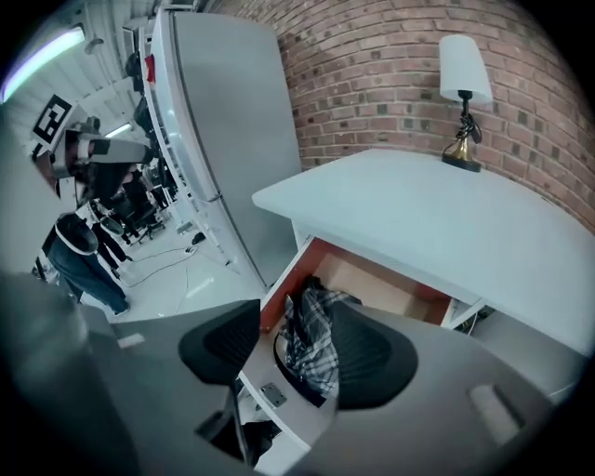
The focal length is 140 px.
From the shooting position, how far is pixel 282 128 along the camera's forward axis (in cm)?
58.8

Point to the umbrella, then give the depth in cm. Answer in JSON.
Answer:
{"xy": [311, 339], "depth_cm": 21.8}

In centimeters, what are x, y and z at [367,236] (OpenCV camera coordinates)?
(6.1, 0.3, 11.3)

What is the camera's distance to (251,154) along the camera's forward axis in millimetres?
528

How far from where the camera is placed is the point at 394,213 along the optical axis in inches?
5.14

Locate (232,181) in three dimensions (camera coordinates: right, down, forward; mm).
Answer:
(-246, -200, 510)

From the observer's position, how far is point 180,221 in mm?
1564

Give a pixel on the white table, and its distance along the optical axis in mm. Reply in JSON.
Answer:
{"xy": [418, 215], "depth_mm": 121}

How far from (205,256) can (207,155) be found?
3.768ft

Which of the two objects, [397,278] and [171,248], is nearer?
[397,278]

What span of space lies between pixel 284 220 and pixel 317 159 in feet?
1.284

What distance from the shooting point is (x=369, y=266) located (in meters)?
0.305

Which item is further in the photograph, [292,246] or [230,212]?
[292,246]

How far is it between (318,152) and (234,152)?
441mm

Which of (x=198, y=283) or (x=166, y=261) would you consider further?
(x=166, y=261)

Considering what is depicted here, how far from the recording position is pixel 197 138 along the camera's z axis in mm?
358

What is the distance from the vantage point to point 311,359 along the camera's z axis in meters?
0.197

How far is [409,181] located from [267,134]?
58.8 cm

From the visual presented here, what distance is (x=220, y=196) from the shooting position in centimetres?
49.3
